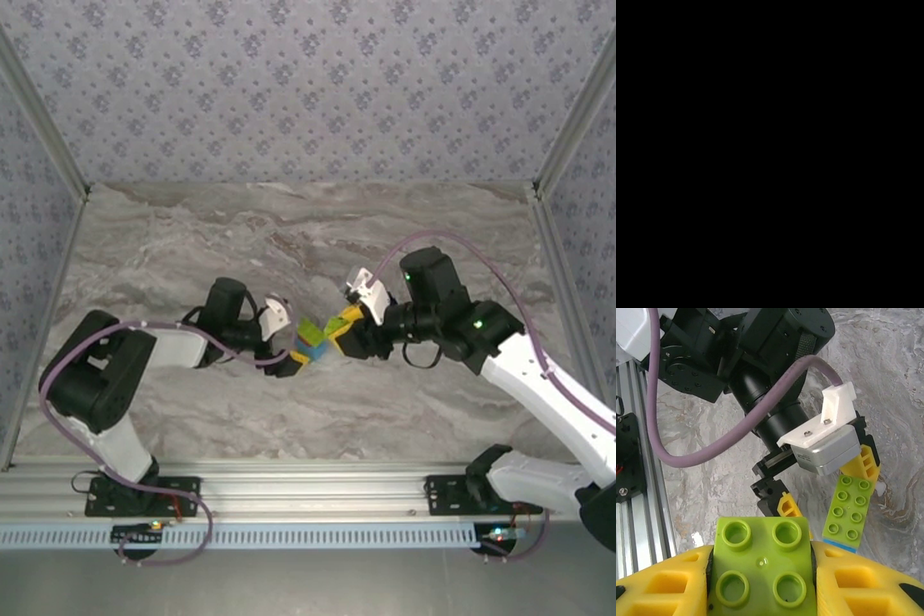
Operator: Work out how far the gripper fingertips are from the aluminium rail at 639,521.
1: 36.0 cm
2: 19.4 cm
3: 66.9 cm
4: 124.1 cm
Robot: 1
